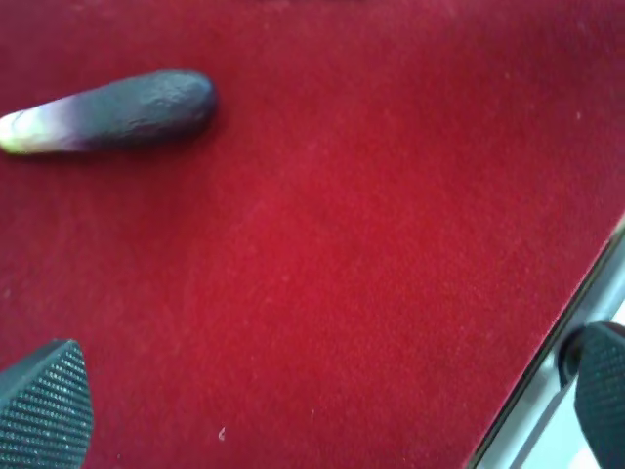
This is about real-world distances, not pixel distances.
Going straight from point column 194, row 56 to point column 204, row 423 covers 254 mm.
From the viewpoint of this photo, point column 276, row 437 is 355 mm away.
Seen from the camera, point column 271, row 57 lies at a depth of 428 mm.
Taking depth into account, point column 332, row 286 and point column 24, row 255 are 206 mm apart.
